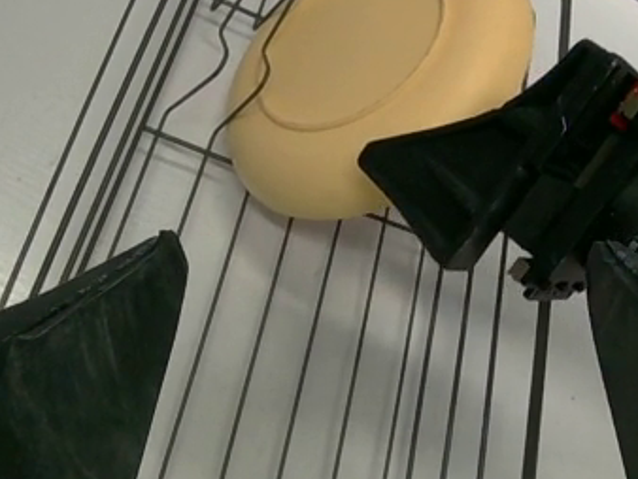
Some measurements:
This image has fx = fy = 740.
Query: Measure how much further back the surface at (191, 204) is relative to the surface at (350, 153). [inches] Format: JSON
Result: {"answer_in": 3.5}
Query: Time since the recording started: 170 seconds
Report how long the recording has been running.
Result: 170 seconds
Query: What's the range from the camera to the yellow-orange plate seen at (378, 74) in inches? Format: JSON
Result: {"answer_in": 15.0}
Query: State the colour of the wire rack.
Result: The wire rack is dark grey.
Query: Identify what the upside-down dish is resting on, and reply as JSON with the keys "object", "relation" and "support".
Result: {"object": "dish", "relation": "on", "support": "wire rack"}
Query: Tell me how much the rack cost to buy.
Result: The photo doesn't show what the rack cost, so I can't tell.
